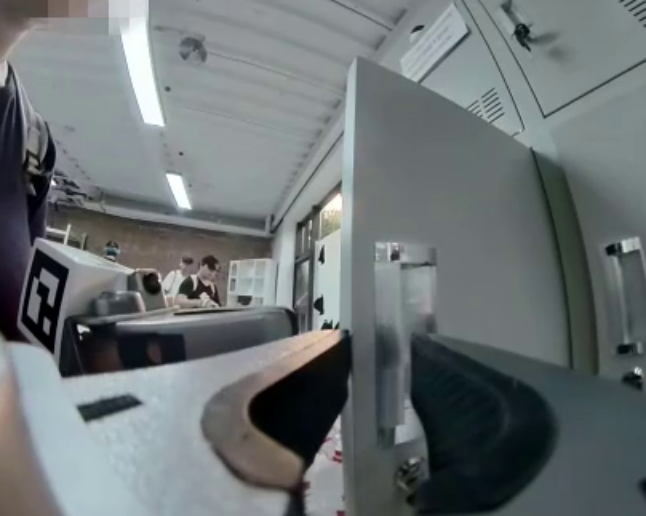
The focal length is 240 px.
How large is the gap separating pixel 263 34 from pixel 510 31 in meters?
1.781

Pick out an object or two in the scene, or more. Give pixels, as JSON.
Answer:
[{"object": "open locker door", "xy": [438, 211]}]

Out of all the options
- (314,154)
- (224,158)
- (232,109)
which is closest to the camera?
(232,109)

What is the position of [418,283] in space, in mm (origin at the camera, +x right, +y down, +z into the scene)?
(43, 13, 106)

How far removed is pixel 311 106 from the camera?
1.997 m

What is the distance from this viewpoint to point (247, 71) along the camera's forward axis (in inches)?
64.16

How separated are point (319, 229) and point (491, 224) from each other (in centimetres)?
338.6

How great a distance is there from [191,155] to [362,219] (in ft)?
11.563

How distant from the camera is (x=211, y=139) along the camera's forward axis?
8.443 ft

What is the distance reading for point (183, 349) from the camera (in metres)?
0.124

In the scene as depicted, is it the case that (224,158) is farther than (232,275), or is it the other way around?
(232,275)

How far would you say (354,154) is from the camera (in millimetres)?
124

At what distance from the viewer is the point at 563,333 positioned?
171mm

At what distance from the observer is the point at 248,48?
142.1 centimetres

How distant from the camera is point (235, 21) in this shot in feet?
3.919

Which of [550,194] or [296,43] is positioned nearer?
[550,194]

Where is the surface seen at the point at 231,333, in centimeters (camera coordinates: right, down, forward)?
(-5.0, 4.1, 13.2)

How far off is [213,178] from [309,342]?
3.927 meters
